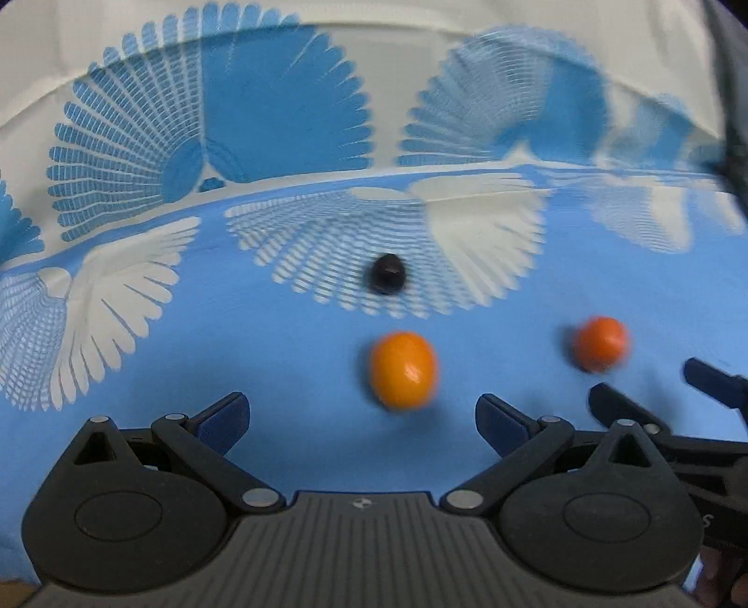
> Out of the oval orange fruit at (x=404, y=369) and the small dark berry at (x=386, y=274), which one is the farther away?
small dark berry
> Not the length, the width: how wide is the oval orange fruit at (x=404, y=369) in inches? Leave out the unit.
1.4
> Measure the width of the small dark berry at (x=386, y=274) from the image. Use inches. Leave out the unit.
0.9
